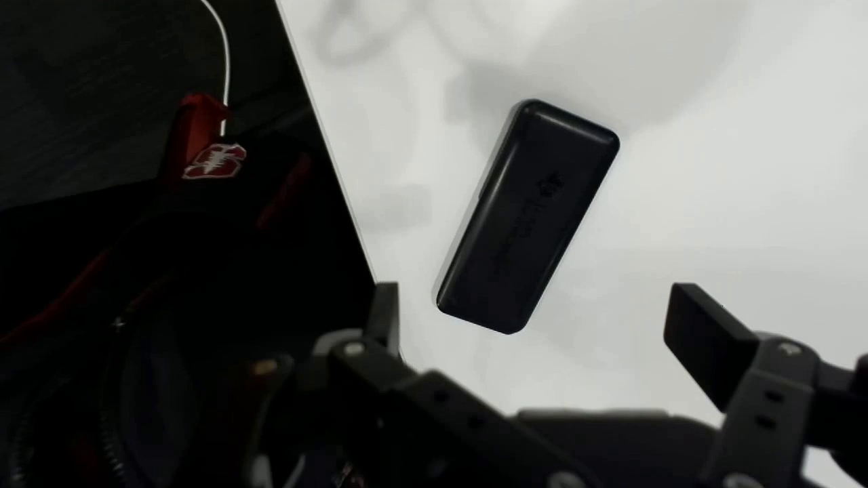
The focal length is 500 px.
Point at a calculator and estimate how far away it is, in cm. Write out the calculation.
Location: (502, 278)
Endpoints: (480, 324), (571, 113)
Apparent size = sqrt((571 - 480)**2 + (324 - 113)**2) = 230 px
Real size ~ 19.1 cm
Distance from the camera = focal length * real size / apparent size = 500 * 19.1 / 230 = 41.5 cm
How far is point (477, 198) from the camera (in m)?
0.41
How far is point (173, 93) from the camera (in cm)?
106.3
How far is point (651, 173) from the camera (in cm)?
40.3
